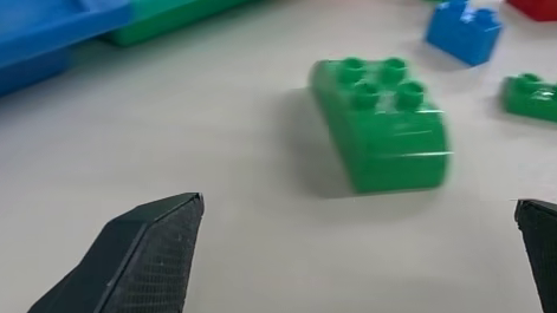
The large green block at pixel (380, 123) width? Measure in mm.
About 35 mm.

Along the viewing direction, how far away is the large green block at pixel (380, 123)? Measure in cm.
About 14.7 cm.

